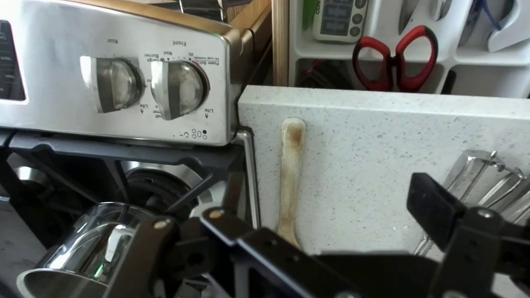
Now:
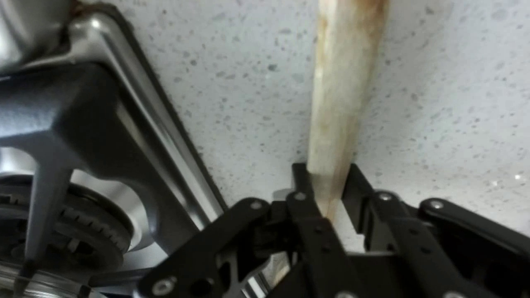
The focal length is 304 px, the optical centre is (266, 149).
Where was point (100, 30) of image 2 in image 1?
[246, 136]
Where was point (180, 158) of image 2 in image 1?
[251, 182]
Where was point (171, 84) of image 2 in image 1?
[258, 154]
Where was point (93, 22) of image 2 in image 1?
[244, 133]
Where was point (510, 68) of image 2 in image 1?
[385, 179]
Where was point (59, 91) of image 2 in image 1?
[230, 155]
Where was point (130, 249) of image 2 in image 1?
hidden
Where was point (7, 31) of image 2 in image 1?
[225, 137]
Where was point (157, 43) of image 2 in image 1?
[260, 141]
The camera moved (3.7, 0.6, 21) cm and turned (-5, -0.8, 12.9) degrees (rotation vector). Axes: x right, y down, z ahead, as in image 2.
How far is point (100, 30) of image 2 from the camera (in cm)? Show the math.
Same point in image 1: (246, 136)
Lens distortion: small
Corrected for the turn = (246, 136) rotated by (5, 0.8, -12.9) degrees = (245, 114)
Parallax in x = 245 − 100 = 145 px
Pixels from centre = 245 − 266 = -21 px
Depth = (focal length × move right − pixels from centre × move ahead) / parallax = (304 × 3.7 − (-21) × 21) / 145 = (1124.8 − (-441)) / 145 = 1565.8 / 145 = 10.8 cm
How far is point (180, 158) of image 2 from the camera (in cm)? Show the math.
Same point in image 1: (251, 182)
Lens distortion: small
Corrected for the turn = (251, 182) rotated by (5, 0.8, -12.9) degrees = (260, 158)
Parallax in x = 260 − 180 = 80 px
Pixels from centre = 260 − 266 = -6 px
Depth = (focal length × move right − pixels from centre × move ahead) / parallax = (304 × 3.7 − (-6) × 21) / 80 = (1124.8 − (-126)) / 80 = 1250.8 / 80 = 15.6 cm
